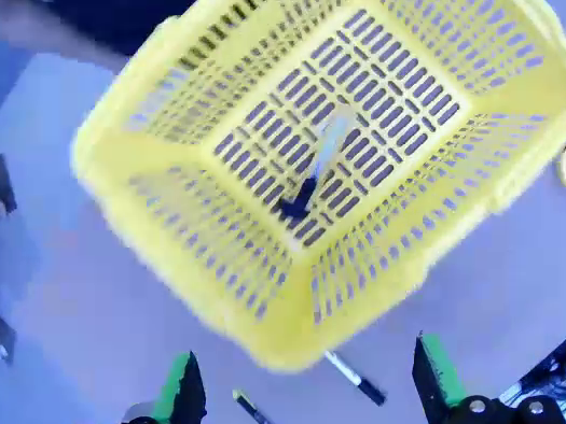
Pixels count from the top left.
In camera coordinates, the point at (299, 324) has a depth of 31.8 cm.
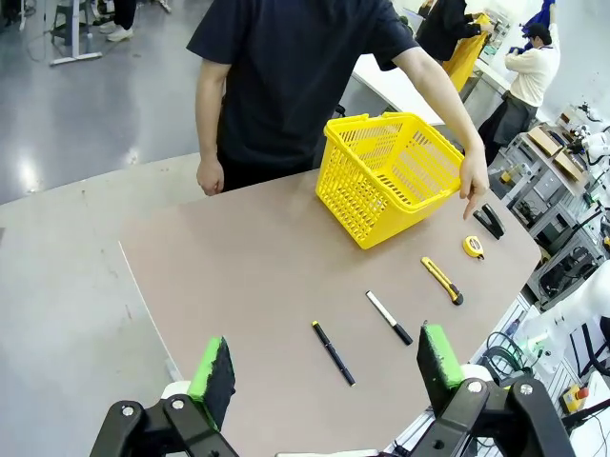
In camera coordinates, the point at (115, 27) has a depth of 276.6 cm.
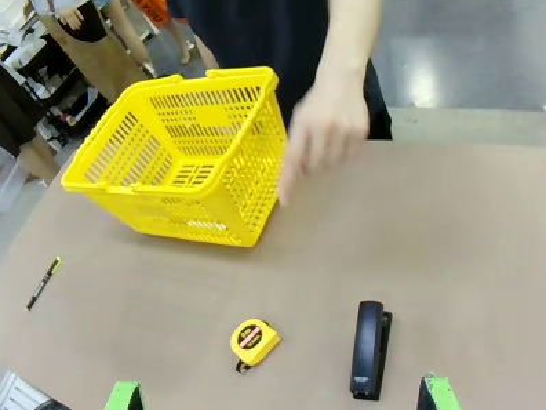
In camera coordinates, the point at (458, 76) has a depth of 221.5 cm.
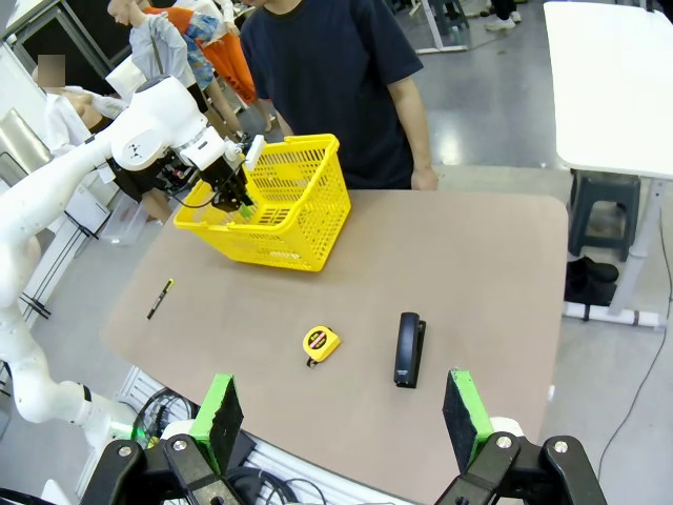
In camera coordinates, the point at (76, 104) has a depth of 181.3 cm.
